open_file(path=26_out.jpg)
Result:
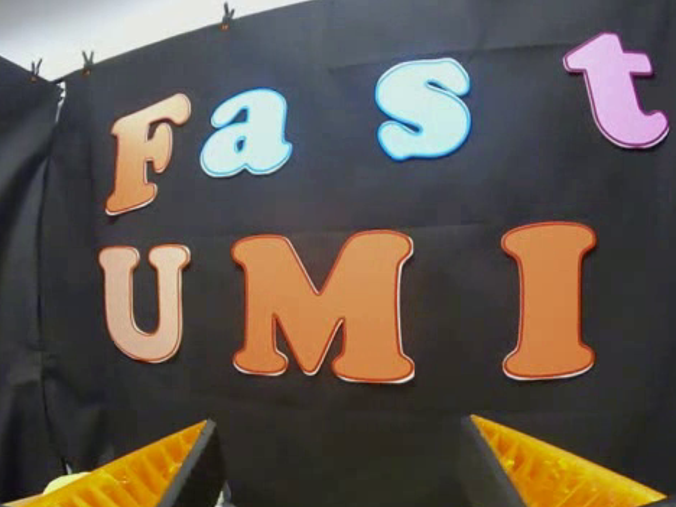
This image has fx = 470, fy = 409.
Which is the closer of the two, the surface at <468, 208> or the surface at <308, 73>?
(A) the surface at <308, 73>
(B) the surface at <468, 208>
(B)
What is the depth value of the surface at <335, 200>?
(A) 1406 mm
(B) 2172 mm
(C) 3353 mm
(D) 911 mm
(D)
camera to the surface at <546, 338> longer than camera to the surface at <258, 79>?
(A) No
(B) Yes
(A)
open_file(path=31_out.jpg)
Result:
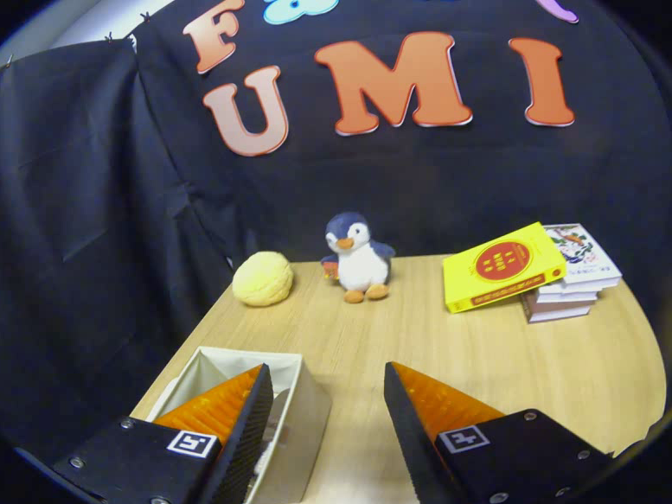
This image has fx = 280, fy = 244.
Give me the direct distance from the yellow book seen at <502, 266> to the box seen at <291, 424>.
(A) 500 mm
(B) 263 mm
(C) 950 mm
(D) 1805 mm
(A)
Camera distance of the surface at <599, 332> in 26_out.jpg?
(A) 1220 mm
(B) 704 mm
(B)
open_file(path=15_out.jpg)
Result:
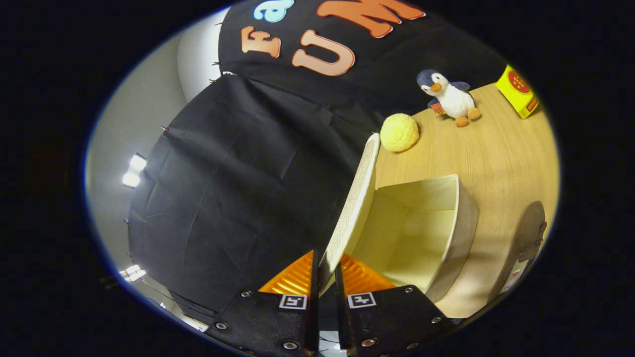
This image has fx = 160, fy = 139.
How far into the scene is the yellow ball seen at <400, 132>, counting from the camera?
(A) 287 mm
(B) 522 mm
(B)
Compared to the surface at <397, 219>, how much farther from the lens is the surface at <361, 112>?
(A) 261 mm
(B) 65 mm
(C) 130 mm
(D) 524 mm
(D)
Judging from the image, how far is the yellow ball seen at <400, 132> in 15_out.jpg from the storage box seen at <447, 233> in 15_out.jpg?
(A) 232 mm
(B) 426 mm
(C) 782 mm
(B)
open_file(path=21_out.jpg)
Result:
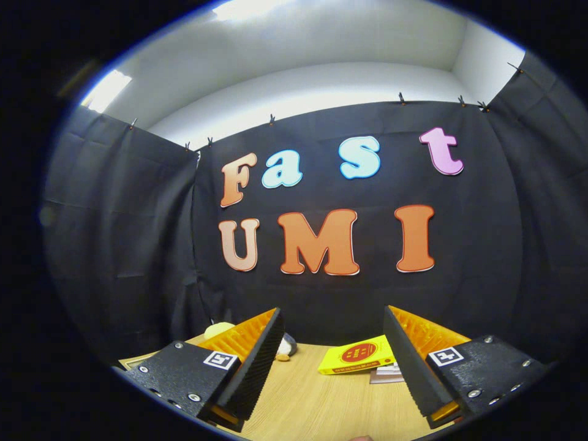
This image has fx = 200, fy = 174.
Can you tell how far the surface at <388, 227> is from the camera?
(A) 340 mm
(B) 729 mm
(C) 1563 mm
(B)
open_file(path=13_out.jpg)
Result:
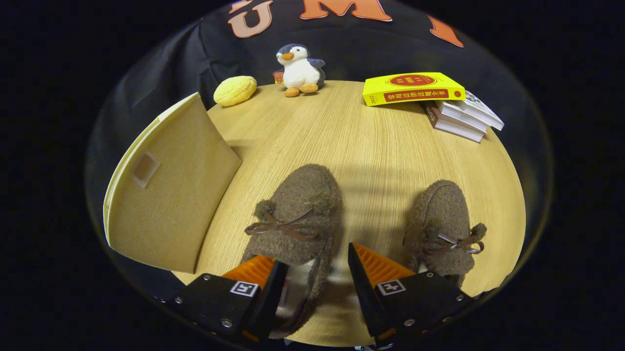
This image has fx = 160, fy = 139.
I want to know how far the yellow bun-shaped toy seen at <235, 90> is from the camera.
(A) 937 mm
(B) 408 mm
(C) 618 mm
(B)
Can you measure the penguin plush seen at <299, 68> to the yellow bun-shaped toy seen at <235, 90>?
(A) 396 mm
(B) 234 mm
(B)
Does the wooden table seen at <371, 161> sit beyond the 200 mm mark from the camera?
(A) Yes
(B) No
(A)
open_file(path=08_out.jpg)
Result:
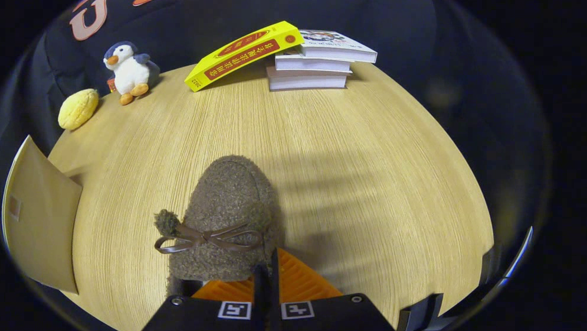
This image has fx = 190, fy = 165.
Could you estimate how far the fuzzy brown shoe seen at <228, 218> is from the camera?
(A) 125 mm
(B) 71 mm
(A)
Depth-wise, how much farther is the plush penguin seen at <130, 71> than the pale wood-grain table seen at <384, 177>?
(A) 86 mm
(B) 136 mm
(A)
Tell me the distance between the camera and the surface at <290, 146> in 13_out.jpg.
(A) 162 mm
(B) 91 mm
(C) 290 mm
(C)
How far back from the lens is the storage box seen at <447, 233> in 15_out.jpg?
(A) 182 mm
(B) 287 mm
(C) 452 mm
(B)
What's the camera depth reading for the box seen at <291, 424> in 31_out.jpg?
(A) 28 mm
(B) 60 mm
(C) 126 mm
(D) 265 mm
(D)
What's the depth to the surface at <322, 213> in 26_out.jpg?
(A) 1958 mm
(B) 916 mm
(B)
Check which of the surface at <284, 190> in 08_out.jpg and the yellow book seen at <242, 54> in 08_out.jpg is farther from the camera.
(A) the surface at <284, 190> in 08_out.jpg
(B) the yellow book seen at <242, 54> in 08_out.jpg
(B)
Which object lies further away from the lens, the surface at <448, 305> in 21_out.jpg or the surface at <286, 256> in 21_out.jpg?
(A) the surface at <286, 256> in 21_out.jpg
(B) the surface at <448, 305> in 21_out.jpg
(A)
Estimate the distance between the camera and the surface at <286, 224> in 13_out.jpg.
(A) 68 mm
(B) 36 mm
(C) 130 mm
(C)
